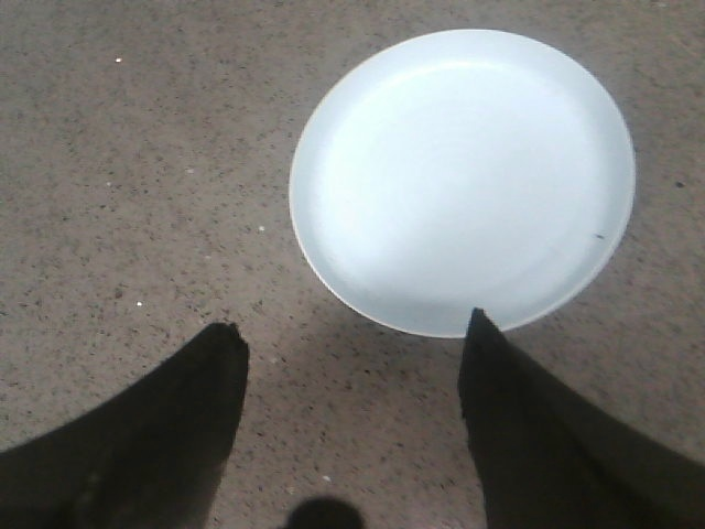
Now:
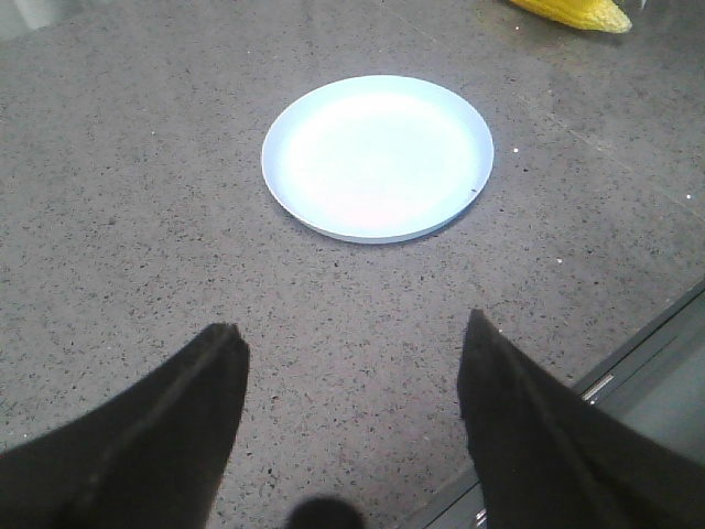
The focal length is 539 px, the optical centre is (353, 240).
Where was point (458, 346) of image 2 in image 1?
hidden
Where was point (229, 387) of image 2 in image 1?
on the gripper
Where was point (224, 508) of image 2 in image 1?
out of view
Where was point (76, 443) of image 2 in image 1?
on the gripper
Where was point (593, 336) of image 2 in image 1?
out of view
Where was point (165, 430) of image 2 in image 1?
on the gripper
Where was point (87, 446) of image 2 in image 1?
on the gripper
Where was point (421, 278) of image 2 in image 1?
hidden
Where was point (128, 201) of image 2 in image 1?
[135, 259]
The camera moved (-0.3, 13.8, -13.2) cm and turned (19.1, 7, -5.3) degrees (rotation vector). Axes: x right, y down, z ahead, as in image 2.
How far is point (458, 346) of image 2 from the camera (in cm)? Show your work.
Match in image 1: hidden, so can't triangulate
Depth by eye ≈ 34.0 cm
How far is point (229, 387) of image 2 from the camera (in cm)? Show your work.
Match in image 1: it moves with the camera, so can't triangulate
Depth by eye ≈ 10.8 cm
